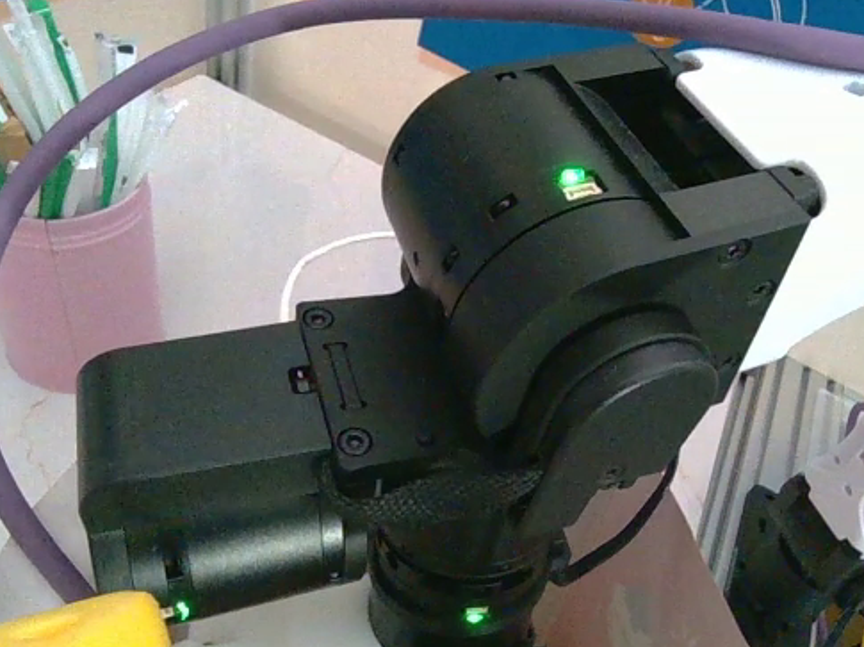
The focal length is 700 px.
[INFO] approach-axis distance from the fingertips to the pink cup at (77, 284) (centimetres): 34.0
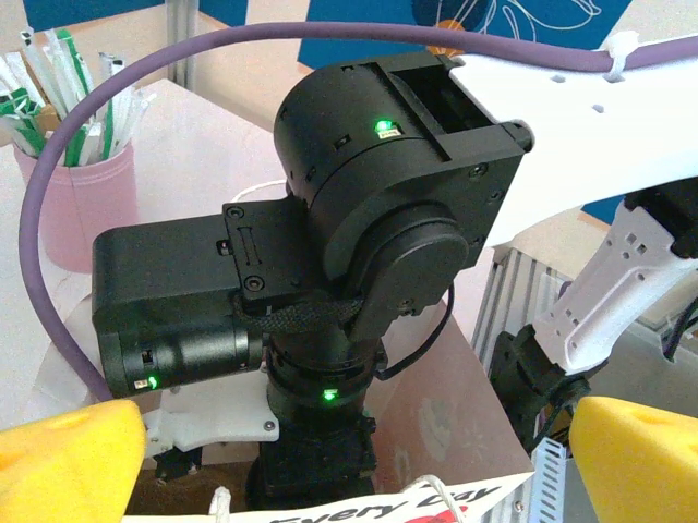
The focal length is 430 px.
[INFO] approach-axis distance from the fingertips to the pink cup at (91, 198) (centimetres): 34.2
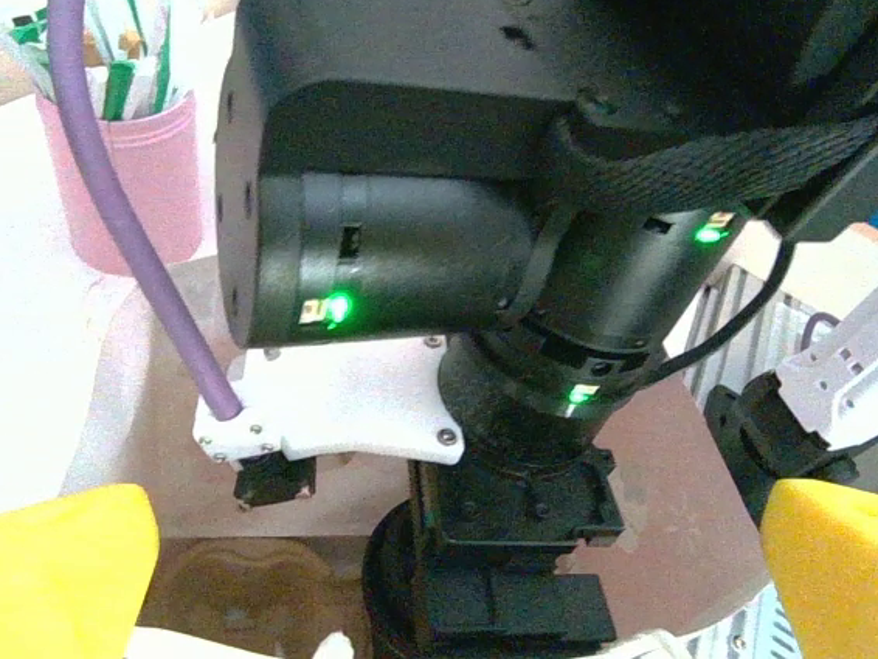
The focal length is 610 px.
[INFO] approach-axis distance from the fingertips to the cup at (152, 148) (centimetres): 35.7
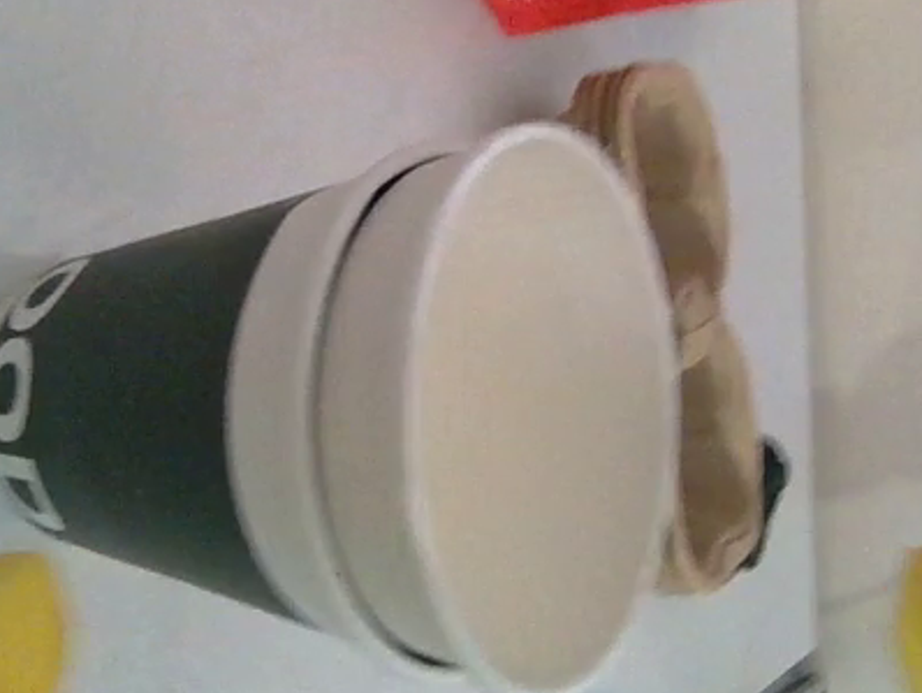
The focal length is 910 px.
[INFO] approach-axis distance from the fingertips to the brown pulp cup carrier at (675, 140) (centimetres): 31.6
